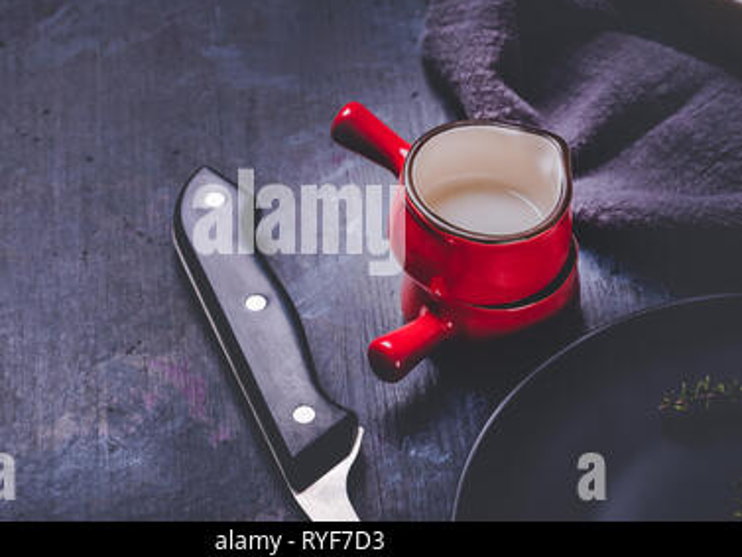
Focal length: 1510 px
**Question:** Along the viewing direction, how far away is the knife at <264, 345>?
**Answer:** 20.8 inches

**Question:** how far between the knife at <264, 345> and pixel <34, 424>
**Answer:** 3.4 inches

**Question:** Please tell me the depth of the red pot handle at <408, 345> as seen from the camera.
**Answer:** 20.0 inches

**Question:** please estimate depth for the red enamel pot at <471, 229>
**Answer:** 20.5 inches

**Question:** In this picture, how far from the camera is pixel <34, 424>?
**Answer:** 21.1 inches

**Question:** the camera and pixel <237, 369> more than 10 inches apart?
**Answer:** yes

